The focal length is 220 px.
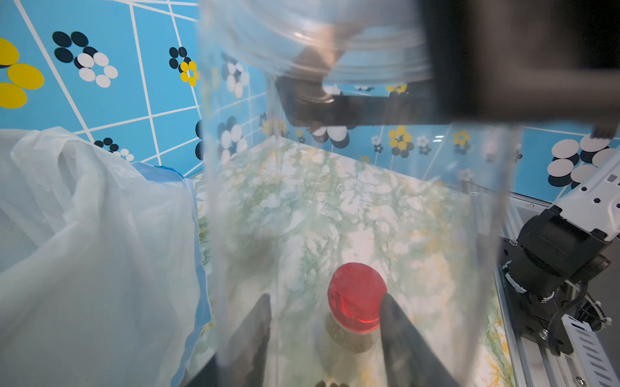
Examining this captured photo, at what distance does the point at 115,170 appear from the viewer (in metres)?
0.150

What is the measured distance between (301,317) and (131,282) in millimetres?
290

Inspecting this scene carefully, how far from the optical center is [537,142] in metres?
0.565

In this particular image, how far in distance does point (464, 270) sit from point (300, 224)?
33.4cm

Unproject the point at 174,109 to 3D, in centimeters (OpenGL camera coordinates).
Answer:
(-36.1, 16.8, -53.3)

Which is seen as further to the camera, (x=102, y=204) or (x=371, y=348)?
(x=102, y=204)

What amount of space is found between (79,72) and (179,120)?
18.9 cm

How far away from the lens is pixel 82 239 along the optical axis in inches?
3.58

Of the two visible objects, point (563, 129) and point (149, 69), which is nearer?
point (149, 69)

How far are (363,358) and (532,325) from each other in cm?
45.2

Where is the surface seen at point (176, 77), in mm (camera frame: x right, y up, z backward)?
(-346, 234, -516)

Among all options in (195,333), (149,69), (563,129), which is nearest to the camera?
(195,333)

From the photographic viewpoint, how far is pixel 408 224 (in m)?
0.459

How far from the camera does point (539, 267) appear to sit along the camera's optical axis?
0.344m

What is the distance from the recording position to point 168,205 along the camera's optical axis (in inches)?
6.95

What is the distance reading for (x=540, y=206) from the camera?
0.596 meters

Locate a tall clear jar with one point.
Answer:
(335, 201)

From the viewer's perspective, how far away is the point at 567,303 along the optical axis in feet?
1.116
